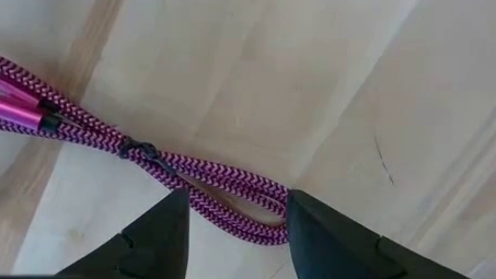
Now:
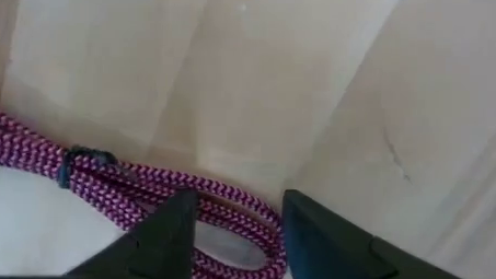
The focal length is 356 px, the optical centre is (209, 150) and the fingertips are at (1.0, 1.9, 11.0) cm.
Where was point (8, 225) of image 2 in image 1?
[72, 188]
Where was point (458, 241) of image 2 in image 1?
[432, 236]
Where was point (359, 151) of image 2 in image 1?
[354, 154]
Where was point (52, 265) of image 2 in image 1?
[101, 224]
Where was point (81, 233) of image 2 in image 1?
[131, 199]
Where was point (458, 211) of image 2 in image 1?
[432, 211]
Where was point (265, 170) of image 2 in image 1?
[280, 160]
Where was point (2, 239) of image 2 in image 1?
[65, 198]
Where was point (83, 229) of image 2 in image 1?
[134, 195]
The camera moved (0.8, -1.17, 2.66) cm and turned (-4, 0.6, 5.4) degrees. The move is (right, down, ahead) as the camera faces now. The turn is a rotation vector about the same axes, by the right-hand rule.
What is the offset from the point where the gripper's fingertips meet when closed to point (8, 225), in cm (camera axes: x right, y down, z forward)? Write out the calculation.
In image 1: (72, 188)
Lens distortion: small
With the camera's turn undone = (72, 188) rotated by (4, -0.6, -5.4) degrees = (72, 176)
Parallax in x = 72 − 8 = 64 px
Pixels from centre = 72 − 209 = -137 px
Depth = (focal length × move right − pixels from centre × move ahead) ÷ parallax = (356 × 0.8 − (-137) × 2.66) ÷ 64 = (284.8 − (-364.42)) ÷ 64 = 649.22 ÷ 64 = 10.1 cm
Right of the camera = (x − centre x) × depth ÷ focal length = (8 − 209) × 10.1 ÷ 356 = -5.7 cm
Down from the camera = (y − centre y) × depth ÷ focal length = (225 − 150) × 10.1 ÷ 356 = 2.1 cm
Offset = (right, down, depth) − fingertips = (-5.7, 2.1, 10.1) − (1.0, 1.9, 11.0) = (-6.7, 0.2, -0.9) cm
Between the fingers? no
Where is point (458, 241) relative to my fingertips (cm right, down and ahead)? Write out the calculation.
In image 1: (432, 236)
Lens distortion: small
With the camera's turn undone = (432, 236) rotated by (4, -0.6, -5.4) degrees = (430, 189)
Parallax in y = 189 − 241 = -52 px
Pixels from centre = 189 − 150 = 39 px
Depth = (focal length × move down − pixels from centre × move ahead) ÷ parallax = (356 × (-1.17) − 39 × 2.66) ÷ (-52) = (-416.52 − 103.74) ÷ (-52) = -520.26 ÷ (-52) = 10.0 cm
Right of the camera = (x − centre x) × depth ÷ focal length = (458 − 209) × 10.0 ÷ 356 = 7.0 cm
Down from the camera = (y − centre y) × depth ÷ focal length = (241 − 150) × 10.0 ÷ 356 = 2.6 cm
Offset = (right, down, depth) − fingertips = (7.0, 2.6, 10.0) − (1.0, 1.9, 11.0) = (6.0, 0.7, -1.0) cm
Between the fingers? no
